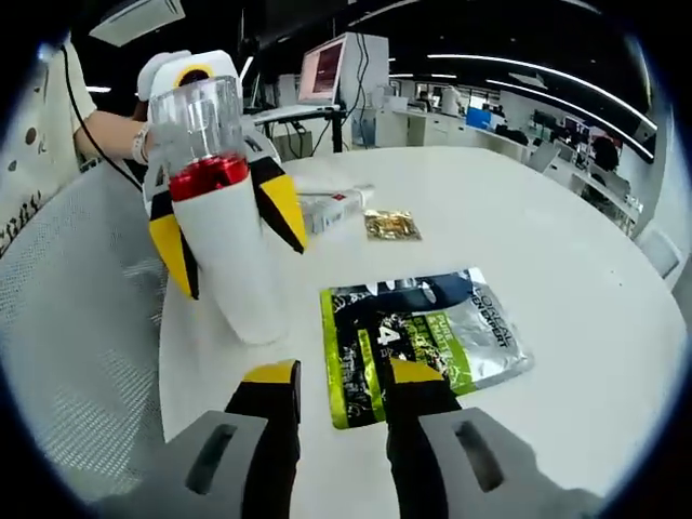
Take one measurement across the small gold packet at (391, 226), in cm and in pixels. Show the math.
True size ≈ 6.5 cm
Edge pixels: (365, 224), (416, 228)
Size in pixels = √((416 - 365)² + (228 - 224)²) = 51 px
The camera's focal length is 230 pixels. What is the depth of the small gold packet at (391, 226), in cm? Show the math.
Depth = focal length · true size / size in pixels = 230 · 6.5 / 51 = 29.3 cm
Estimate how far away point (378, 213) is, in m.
0.30
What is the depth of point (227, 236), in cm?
9.3
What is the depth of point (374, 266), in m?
0.22
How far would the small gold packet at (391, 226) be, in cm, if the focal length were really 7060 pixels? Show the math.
Depth = focal length · true size / size in pixels = 7060 · 6.5 / 51 = 899.8 cm
